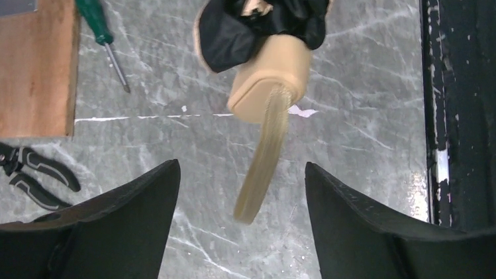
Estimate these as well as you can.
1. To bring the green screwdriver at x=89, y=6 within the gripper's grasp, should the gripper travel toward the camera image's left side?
yes
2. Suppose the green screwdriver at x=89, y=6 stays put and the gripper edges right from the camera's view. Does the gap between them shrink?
no
